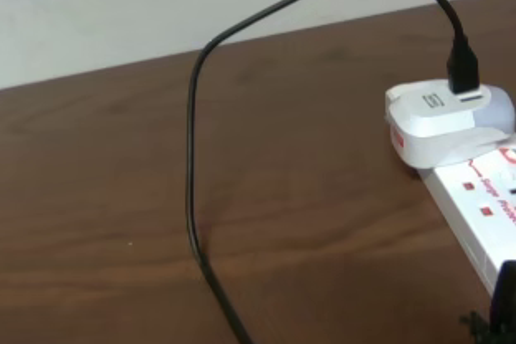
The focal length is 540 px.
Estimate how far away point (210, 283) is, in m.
0.317
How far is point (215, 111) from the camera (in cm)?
48.7
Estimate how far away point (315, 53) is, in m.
0.539
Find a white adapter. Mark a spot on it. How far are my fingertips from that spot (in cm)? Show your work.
Where the fingertips would meet: pixel (205, 322), depth ~ 9.5 cm
White adapter: pixel (449, 126), depth ~ 31.6 cm
Forward = object depth - fingertip depth = 31.6 - 9.5 = 22.1 cm
Right of the fingertips ~ 14.3 cm
Down from the fingertips ~ -3.4 cm
Distance = sqrt(forward**2 + right**2 + down**2) = sqrt(22.1**2 + 14.3**2 + (-3.4)**2) = 26.5 cm
